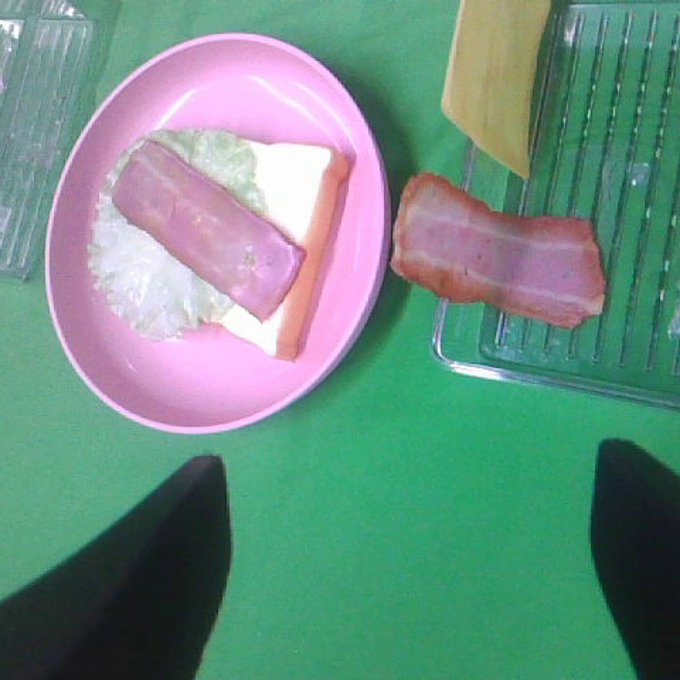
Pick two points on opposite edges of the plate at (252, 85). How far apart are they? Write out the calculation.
True size ≈ 21.4 cm
Edge pixels: (217, 34), (217, 431)
Apparent size = 431 - 34 = 397 px
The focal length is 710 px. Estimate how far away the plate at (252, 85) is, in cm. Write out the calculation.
Depth = focal length · true size / apparent size = 710 · 21.4 / 397 = 38.3 cm
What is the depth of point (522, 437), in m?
0.32
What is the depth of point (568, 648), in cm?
30.4
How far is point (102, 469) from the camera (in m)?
0.41
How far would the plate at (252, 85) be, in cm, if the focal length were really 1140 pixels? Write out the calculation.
Depth = focal length · true size / apparent size = 1140 · 21.4 / 397 = 61.5 cm
